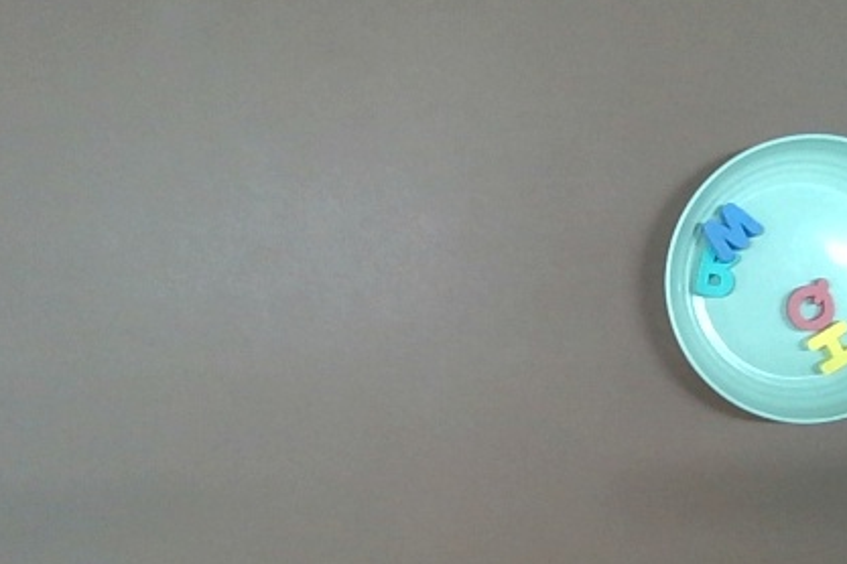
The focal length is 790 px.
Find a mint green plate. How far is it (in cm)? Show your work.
Pixel: (845, 218)
Opposite edges: (810, 134), (810, 423)
Size in the image = 423 - 134 = 289 px
Actual size: about 20.0 cm
Depth = focal length * actual size / size in the image = 790 * 20.0 / 289 = 54.7 cm
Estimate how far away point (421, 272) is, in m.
0.576
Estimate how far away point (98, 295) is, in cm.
58.6
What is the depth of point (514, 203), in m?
0.570
